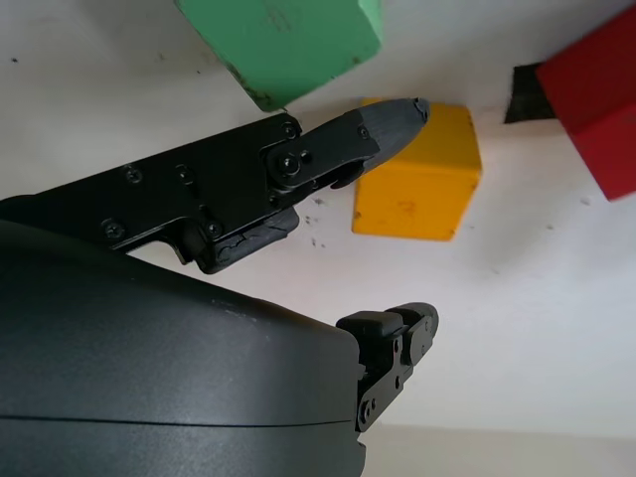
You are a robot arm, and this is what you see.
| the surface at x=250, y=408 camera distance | 6.8 centimetres |
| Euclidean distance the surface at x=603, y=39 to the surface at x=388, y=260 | 17.5 centimetres |
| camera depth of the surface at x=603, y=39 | 14.3 centimetres |
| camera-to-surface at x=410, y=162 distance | 15.0 centimetres |
